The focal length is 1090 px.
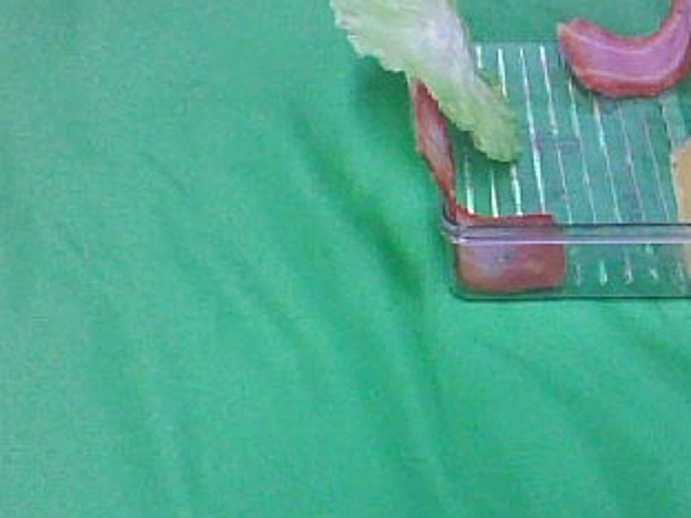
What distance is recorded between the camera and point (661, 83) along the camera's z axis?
0.534 metres

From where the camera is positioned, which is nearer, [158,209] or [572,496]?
[572,496]

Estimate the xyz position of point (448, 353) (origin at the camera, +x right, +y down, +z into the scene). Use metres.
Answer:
(0.042, 0.038, 0.439)

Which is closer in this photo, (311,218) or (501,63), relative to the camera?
(311,218)

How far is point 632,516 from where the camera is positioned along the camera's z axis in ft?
1.274

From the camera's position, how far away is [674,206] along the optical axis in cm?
48.7

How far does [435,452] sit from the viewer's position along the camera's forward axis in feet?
1.340

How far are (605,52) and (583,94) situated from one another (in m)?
0.024

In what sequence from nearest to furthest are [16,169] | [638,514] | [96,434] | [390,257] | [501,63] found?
[638,514] < [96,434] < [390,257] < [16,169] < [501,63]

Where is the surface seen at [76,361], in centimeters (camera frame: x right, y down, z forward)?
(-10.6, 4.1, 44.2)

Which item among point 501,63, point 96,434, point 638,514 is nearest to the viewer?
point 638,514

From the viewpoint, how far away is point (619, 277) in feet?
1.465

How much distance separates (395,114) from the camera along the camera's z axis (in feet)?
1.749

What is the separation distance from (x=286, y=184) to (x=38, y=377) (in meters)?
0.140

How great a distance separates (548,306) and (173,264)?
161mm

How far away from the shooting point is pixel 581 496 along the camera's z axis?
0.394 m

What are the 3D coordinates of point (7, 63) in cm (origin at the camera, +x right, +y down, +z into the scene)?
(-16.8, -9.8, 56.5)

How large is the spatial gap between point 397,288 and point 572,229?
8.1 cm

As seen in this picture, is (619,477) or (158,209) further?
(158,209)

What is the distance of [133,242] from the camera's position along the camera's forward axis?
1.587ft

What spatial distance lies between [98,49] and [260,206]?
0.466 feet

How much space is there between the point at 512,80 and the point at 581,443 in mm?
211

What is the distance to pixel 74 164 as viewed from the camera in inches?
20.30
